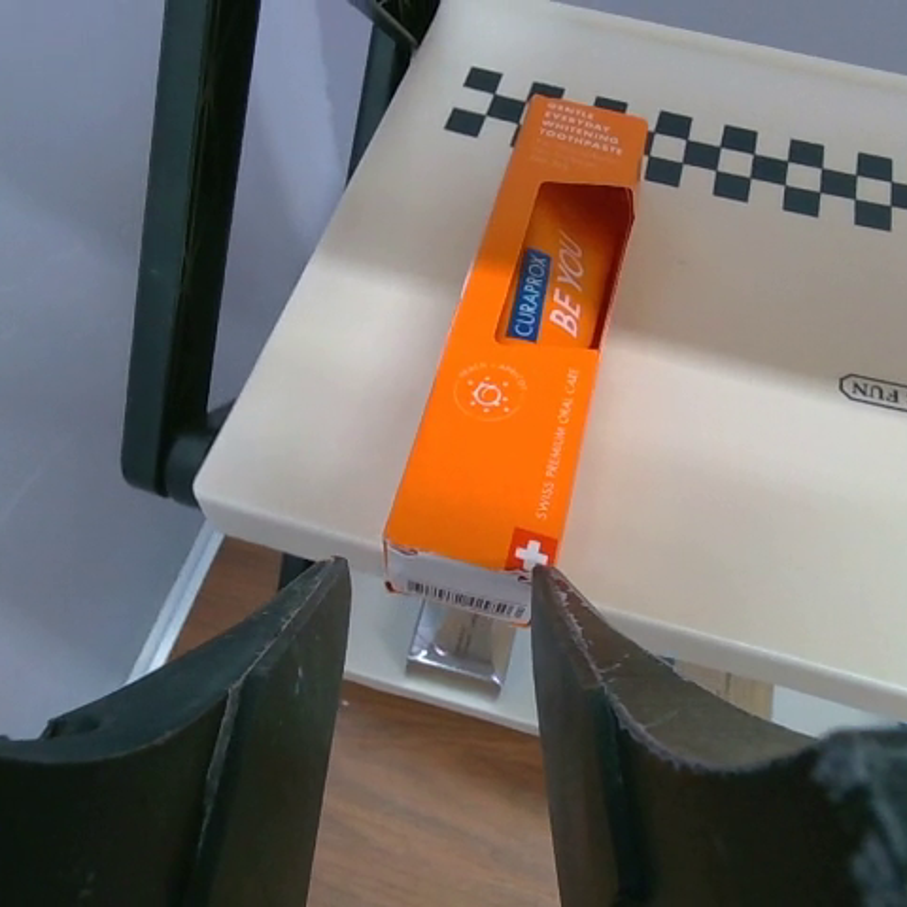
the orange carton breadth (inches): 1.4
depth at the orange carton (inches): 6.6
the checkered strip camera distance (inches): 10.0
